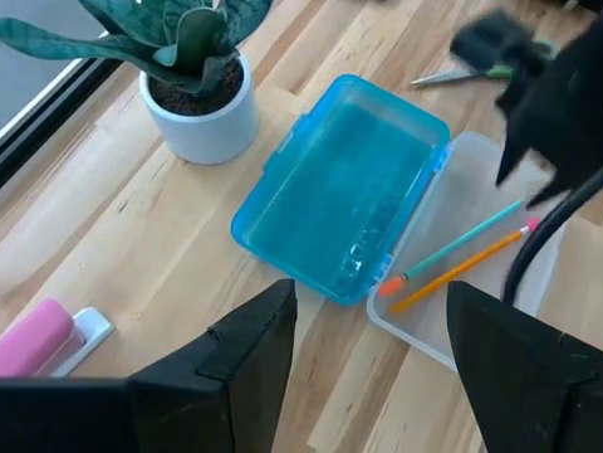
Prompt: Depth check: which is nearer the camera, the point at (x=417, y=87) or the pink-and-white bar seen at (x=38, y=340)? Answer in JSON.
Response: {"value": "pink-and-white bar seen at (x=38, y=340)"}

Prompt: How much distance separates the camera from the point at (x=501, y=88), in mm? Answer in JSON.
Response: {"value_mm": 455}

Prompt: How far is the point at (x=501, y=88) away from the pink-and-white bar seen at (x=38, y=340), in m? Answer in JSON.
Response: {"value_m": 0.502}

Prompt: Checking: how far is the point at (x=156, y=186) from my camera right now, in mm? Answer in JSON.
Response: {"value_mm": 408}

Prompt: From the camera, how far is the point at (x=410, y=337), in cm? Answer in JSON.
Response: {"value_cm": 35.4}

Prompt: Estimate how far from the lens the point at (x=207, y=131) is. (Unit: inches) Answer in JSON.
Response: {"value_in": 14.4}

